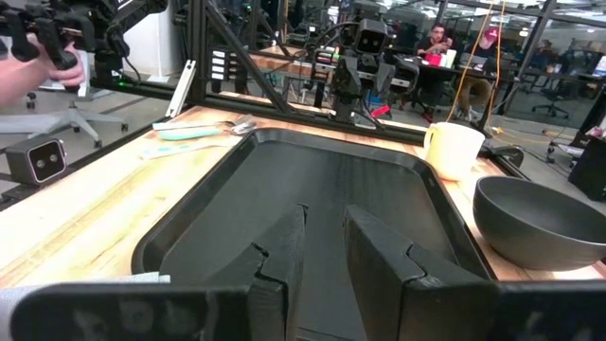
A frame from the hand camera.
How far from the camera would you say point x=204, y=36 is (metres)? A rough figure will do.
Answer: 0.71 m
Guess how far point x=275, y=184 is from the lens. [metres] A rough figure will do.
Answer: 0.47 m
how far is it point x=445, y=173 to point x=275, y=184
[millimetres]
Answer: 332 mm
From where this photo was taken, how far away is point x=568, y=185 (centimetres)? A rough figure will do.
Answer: 281 cm
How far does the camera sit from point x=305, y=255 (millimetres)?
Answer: 347 mm
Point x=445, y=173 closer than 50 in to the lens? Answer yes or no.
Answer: yes
